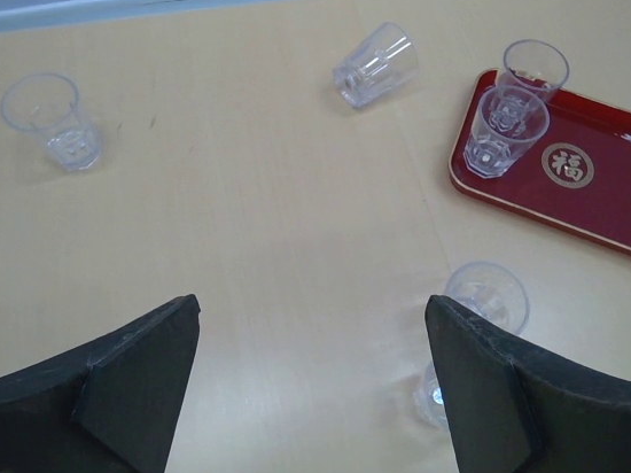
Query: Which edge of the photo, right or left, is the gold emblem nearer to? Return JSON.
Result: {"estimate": "right"}
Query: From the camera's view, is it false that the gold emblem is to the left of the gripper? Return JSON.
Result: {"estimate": "yes"}
